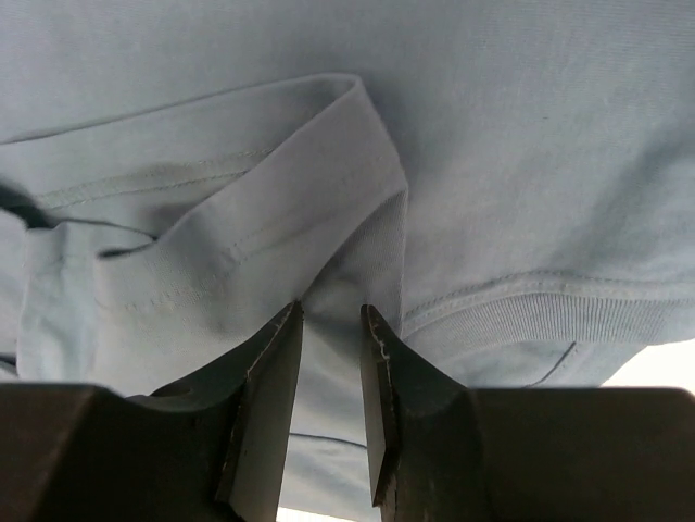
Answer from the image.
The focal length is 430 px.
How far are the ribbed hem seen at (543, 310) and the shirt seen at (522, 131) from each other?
About 7.1 cm.
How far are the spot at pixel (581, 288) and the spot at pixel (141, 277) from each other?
About 15.6 cm.
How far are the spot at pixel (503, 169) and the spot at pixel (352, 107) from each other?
About 4.8 cm.
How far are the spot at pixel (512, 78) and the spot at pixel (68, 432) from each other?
About 11.7 cm.
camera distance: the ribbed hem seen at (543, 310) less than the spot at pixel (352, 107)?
No.
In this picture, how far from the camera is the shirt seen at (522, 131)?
About 11.7 cm.
